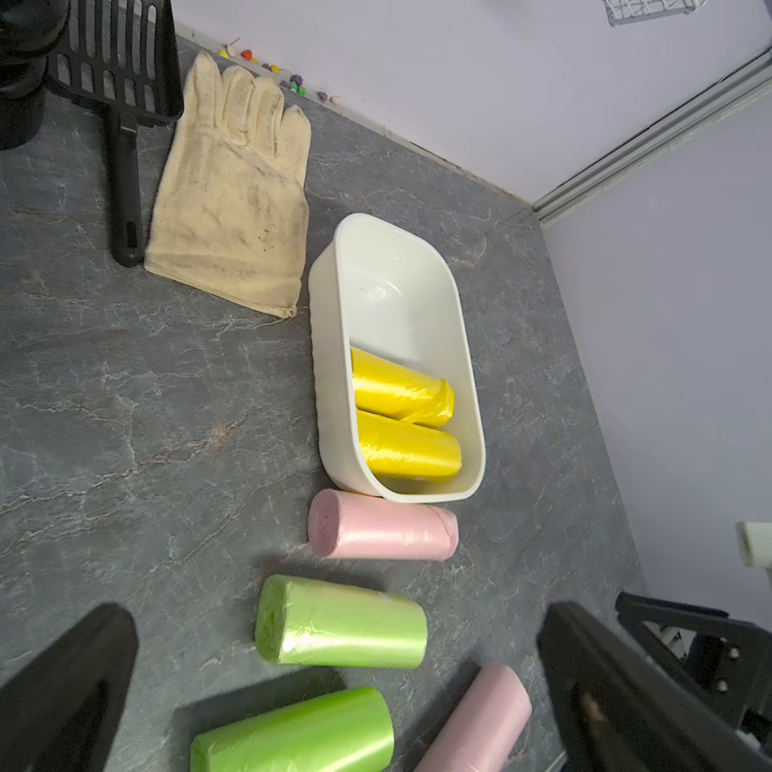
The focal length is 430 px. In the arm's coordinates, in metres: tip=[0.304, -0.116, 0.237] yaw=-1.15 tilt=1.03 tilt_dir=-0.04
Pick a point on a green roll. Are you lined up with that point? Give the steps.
Green roll: pixel (321, 623)
Going straight down, the gripper lands at: (107, 599)
Error right in the picture: about 0.128 m
Error up in the picture: about -0.015 m
Picture right, in the arm's axes = (cos(yaw), sin(yaw)) = (cos(-1.15), sin(-1.15)) = (0.408, -0.913)
Picture up, in the arm's axes = (-sin(yaw), cos(yaw)) = (0.913, 0.408)
Move = error right * picture right + error up * picture up = 0.128 * (0.408, -0.913) + (-0.015) * (0.913, 0.408) = (0.039, -0.123) m
Goal = tip + move = (0.304, -0.116) + (0.039, -0.123) = (0.343, -0.239) m
Distance to move = sqrt(0.039^2 + (-0.123)^2) = 0.129 m
Lined up (within 0.02 m)? 0.129 >= 0.02, so no
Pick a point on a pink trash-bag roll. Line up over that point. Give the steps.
Pink trash-bag roll: pixel (356, 526)
Going straight down, the gripper lands at: (107, 599)
Error right in the picture: about 0.155 m
Error up in the picture: about 0.045 m
Picture right, in the arm's axes = (cos(yaw), sin(yaw)) = (cos(-1.15), sin(-1.15)) = (0.408, -0.913)
Picture up, in the arm's axes = (-sin(yaw), cos(yaw)) = (0.913, 0.408)
Move = error right * picture right + error up * picture up = 0.155 * (0.408, -0.913) + 0.045 * (0.913, 0.408) = (0.104, -0.123) m
Goal = tip + move = (0.304, -0.116) + (0.104, -0.123) = (0.408, -0.239) m
Distance to move = sqrt(0.104^2 + (-0.123)^2) = 0.161 m
Lined up before moving (within 0.02 m)? 0.161 >= 0.02, so no
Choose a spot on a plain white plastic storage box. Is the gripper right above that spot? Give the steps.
Plain white plastic storage box: pixel (386, 307)
Going straight down, the gripper lands at: (107, 599)
Error right in the picture: about 0.233 m
Error up in the picture: about 0.271 m
Picture right, in the arm's axes = (cos(yaw), sin(yaw)) = (cos(-1.15), sin(-1.15)) = (0.408, -0.913)
Picture up, in the arm's axes = (-sin(yaw), cos(yaw)) = (0.913, 0.408)
Move = error right * picture right + error up * picture up = 0.233 * (0.408, -0.913) + 0.271 * (0.913, 0.408) = (0.342, -0.102) m
Goal = tip + move = (0.304, -0.116) + (0.342, -0.102) = (0.646, -0.218) m
Distance to move = sqrt(0.342^2 + (-0.102)^2) = 0.357 m
Lined up (within 0.02 m)? 0.357 >= 0.02, so no
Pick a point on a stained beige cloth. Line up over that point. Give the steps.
Stained beige cloth: pixel (228, 242)
Going straight down, the gripper lands at: (107, 599)
Error right in the picture: about 0.044 m
Error up in the picture: about 0.261 m
Picture right, in the arm's axes = (cos(yaw), sin(yaw)) = (cos(-1.15), sin(-1.15)) = (0.408, -0.913)
Picture up, in the arm's axes = (-sin(yaw), cos(yaw)) = (0.913, 0.408)
Move = error right * picture right + error up * picture up = 0.044 * (0.408, -0.913) + 0.261 * (0.913, 0.408) = (0.256, 0.066) m
Goal = tip + move = (0.304, -0.116) + (0.256, 0.066) = (0.560, -0.050) m
Distance to move = sqrt(0.256^2 + 0.066^2) = 0.264 m
Lined up before moving (within 0.02 m)? 0.264 >= 0.02, so no
